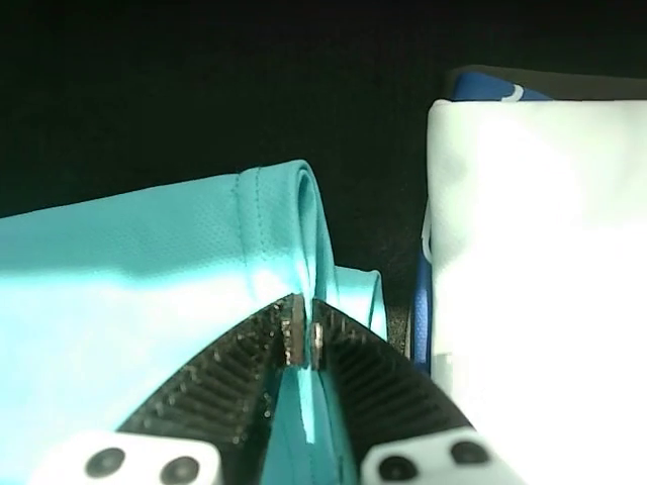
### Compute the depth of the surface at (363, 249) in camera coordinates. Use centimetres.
Close to 19.0 cm.

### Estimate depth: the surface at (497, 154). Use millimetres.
The camera is 138 mm from the surface at (497, 154).

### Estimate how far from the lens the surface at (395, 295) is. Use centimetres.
Maybe 19.0 cm.

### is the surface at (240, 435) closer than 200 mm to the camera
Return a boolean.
True

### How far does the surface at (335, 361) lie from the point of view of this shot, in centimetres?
Roughly 10.9 cm from the viewpoint.

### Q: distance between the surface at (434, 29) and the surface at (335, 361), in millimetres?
Just about 141 mm.

